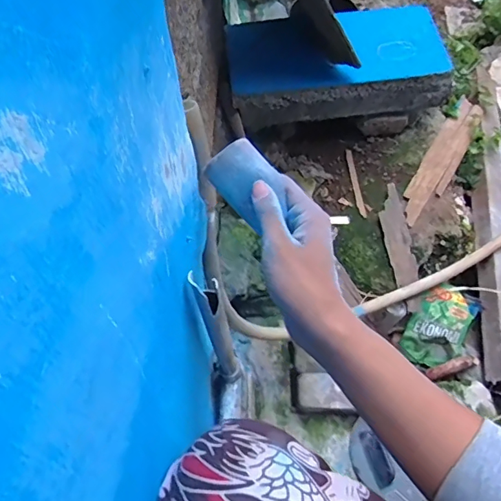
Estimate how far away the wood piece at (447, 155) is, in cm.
89.1
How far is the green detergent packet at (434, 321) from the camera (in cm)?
81.1
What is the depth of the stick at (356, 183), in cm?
88.7
